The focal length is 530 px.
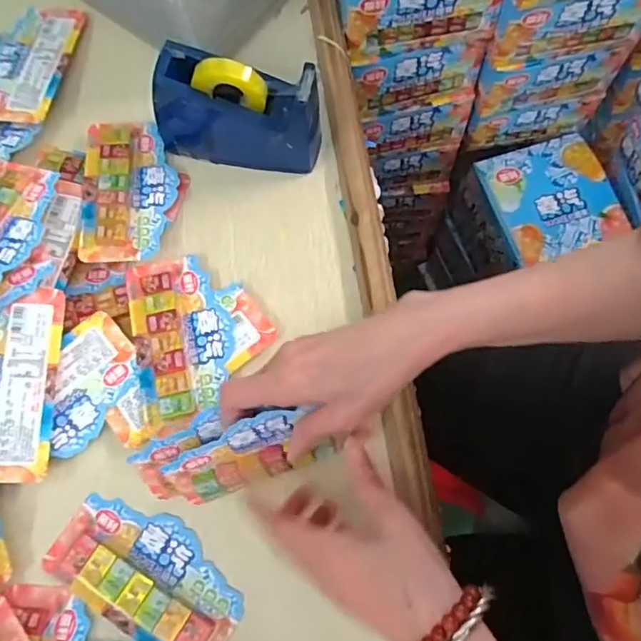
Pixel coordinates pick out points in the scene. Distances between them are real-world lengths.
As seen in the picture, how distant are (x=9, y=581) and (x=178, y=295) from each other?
24.0 centimetres

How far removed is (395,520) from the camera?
0.304 m

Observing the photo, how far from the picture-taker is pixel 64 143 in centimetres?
49.3

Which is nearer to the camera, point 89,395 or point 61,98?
point 89,395

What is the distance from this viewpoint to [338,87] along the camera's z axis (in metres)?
0.493

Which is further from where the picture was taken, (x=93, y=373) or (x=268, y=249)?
(x=268, y=249)

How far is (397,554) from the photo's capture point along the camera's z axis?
288mm

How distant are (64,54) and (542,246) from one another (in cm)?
56.5

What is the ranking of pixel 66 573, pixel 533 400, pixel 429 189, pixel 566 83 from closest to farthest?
pixel 66 573, pixel 533 400, pixel 566 83, pixel 429 189

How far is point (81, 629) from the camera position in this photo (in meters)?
0.375

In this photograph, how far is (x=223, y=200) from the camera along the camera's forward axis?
18.76 inches

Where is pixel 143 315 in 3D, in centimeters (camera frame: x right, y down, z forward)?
(-14.3, -0.4, 42.9)

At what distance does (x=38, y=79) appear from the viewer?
1.622 feet

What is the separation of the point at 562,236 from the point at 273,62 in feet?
1.329

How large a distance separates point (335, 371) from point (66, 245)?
0.273 meters

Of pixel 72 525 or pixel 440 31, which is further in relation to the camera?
pixel 440 31

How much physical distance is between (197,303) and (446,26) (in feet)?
1.206

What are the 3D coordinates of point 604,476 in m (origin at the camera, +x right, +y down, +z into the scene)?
(0.149, 0.082, 0.277)

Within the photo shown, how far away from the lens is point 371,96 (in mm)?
594

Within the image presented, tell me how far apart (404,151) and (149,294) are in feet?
1.403

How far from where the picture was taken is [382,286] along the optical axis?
1.433ft

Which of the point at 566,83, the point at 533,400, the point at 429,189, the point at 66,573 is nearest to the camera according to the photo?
the point at 66,573

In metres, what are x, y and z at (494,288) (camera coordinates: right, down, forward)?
(0.110, -0.020, 0.334)
